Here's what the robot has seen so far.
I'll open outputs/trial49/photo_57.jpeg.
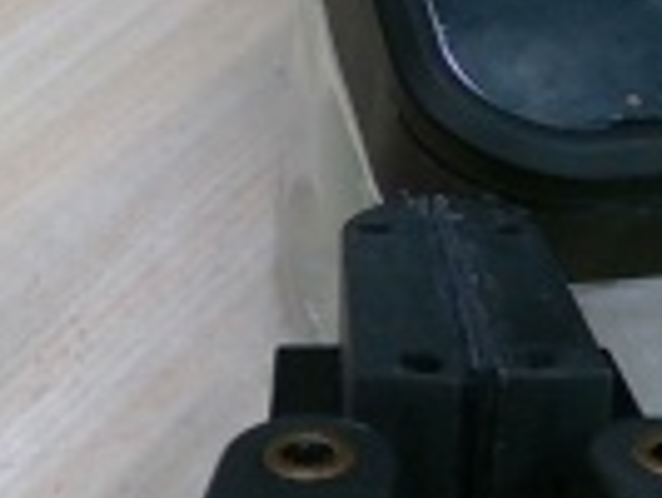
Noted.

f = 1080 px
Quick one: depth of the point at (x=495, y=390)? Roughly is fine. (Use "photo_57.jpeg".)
The depth is 8 centimetres.

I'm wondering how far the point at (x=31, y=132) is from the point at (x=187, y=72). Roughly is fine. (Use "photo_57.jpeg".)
roughly 3 centimetres

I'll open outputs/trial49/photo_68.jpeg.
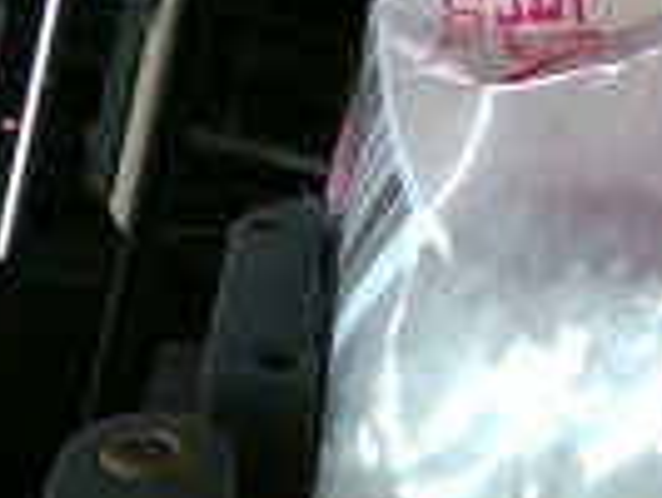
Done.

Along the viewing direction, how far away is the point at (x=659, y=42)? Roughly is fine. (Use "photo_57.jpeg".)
Around 12 centimetres.

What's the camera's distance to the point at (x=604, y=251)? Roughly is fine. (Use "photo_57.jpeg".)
11 centimetres or so.

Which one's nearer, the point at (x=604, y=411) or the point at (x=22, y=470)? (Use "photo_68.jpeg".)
The point at (x=604, y=411) is nearer.

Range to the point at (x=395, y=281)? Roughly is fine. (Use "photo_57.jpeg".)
9 centimetres or so.

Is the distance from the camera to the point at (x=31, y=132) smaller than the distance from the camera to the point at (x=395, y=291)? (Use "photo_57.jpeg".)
nope

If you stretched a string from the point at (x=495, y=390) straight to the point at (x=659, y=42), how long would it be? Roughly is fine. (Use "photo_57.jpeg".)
Roughly 6 centimetres in a straight line.

